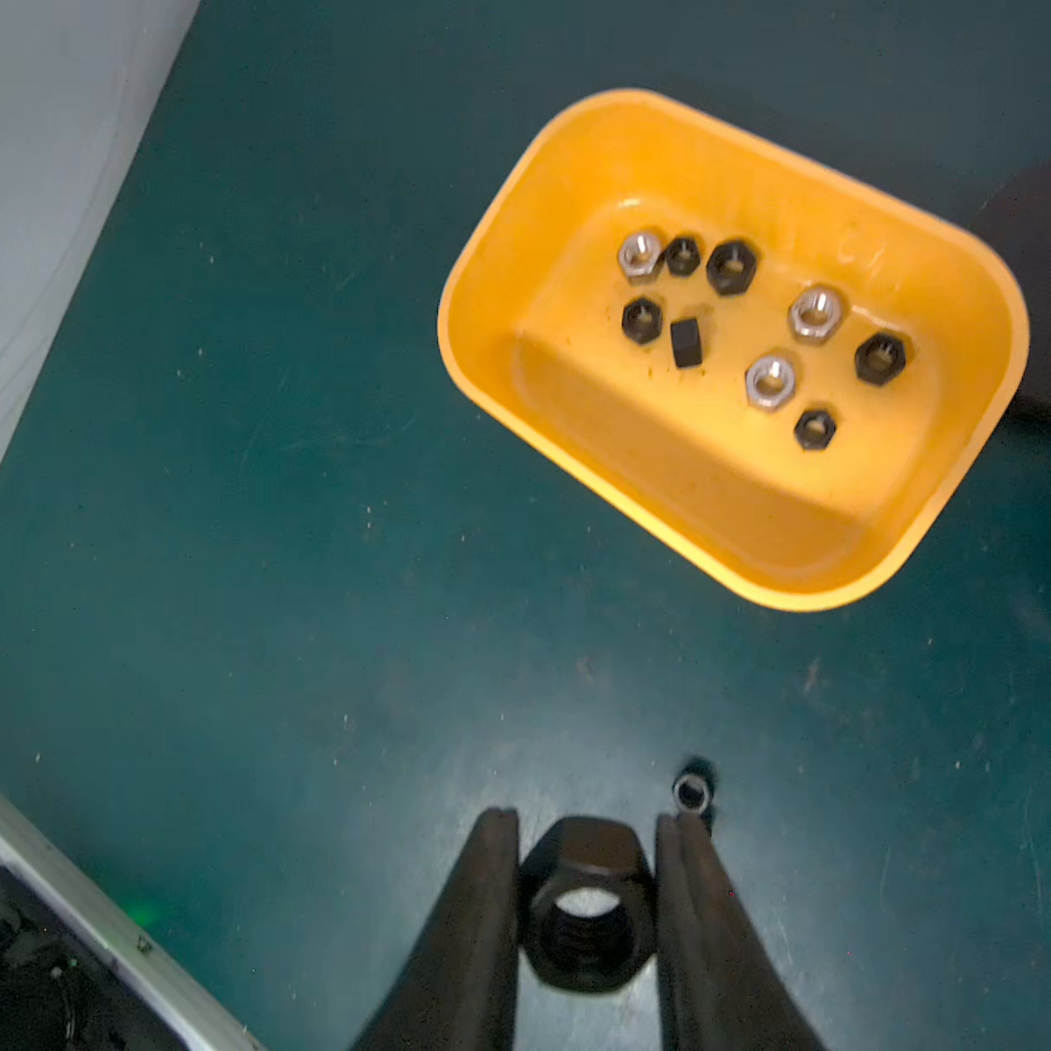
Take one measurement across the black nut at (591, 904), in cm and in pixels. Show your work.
Actual span ≈ 1.8 cm
Edges: (521, 904), (652, 904)
Span in pixels = 652 - 521 = 131 px
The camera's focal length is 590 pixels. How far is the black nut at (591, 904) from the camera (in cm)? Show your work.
Depth = focal length · actual span / span in pixels = 590 · 1.8 / 131 = 8.1 cm
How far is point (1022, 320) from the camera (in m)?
0.225
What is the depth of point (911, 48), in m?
0.329
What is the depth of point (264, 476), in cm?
39.5
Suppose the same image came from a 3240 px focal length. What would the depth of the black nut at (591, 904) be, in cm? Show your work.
Depth = focal length · actual span / span in pixels = 3240 · 1.8 / 131 = 44.5 cm
